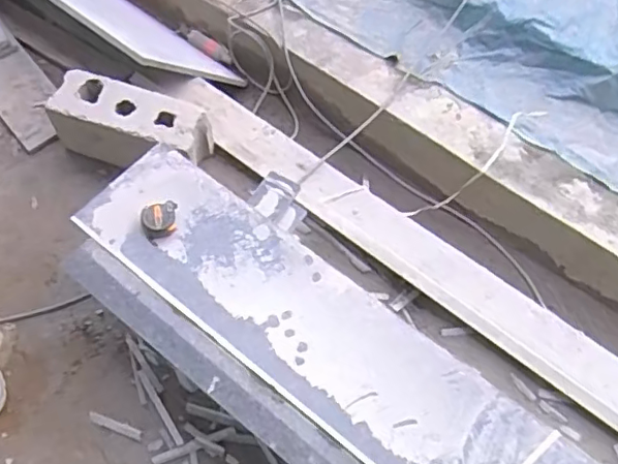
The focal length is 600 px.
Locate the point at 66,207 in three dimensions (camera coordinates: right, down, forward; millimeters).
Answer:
(-632, -65, 1550)

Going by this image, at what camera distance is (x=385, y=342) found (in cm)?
116.2

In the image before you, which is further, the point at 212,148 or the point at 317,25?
the point at 317,25

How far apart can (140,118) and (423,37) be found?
970 millimetres

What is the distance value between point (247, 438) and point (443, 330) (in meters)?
0.53

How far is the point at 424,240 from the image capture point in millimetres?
1544

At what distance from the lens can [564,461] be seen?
109.8cm

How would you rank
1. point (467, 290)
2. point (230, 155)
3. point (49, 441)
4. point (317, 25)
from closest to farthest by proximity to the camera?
1. point (49, 441)
2. point (467, 290)
3. point (230, 155)
4. point (317, 25)

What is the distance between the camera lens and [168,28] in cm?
213.0

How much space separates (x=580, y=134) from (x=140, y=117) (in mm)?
1267

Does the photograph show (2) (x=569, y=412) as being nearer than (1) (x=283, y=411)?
No

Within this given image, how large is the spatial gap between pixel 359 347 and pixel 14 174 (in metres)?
1.05

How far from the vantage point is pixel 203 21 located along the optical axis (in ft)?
6.43

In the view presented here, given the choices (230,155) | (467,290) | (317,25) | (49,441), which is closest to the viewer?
(49,441)

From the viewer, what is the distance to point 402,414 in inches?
43.61

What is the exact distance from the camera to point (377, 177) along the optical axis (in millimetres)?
1788

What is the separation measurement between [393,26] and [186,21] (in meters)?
0.69

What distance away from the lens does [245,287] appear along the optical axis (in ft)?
3.94

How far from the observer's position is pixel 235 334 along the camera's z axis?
3.800 feet

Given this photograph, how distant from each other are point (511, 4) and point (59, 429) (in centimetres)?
174.3

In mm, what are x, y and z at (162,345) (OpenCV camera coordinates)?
(-279, 217, 1137)

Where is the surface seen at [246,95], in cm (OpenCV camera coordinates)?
(-21.0, -45.8, 199.8)

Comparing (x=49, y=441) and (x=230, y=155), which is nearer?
(x=49, y=441)
